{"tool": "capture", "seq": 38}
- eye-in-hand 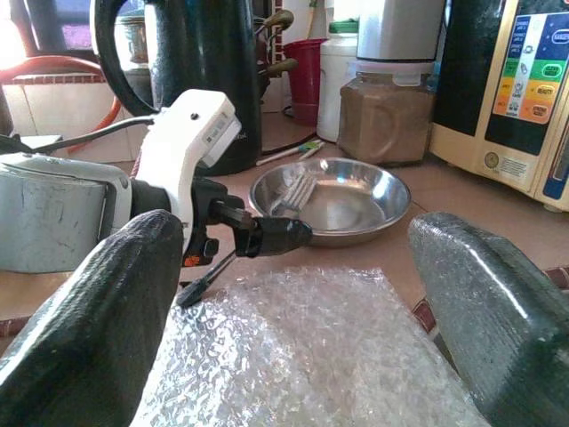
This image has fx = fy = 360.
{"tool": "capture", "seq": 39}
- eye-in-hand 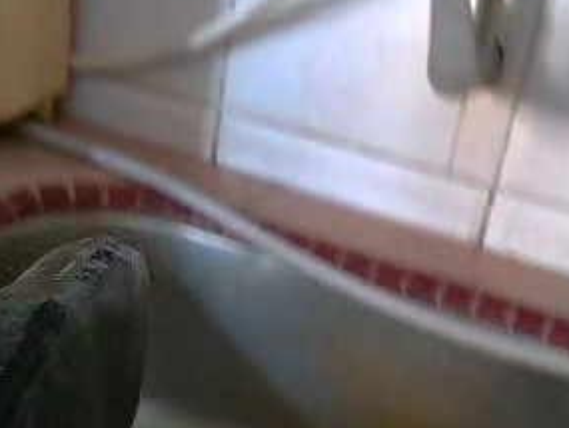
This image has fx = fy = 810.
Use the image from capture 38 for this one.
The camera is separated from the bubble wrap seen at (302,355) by 0.191 m.
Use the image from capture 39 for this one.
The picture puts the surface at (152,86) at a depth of 0.568 m.
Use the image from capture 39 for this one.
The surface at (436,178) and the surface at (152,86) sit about 0.211 m from each other.
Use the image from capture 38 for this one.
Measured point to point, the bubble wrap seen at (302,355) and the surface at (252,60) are 0.418 m apart.
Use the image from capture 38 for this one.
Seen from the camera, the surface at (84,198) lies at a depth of 0.164 m.
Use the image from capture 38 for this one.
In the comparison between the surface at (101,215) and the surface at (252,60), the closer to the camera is the surface at (101,215).
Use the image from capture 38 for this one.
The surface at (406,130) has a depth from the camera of 0.506 m.
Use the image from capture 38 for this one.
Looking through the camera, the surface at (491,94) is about 0.418 m away.
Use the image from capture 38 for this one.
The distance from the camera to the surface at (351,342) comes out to 0.197 m.
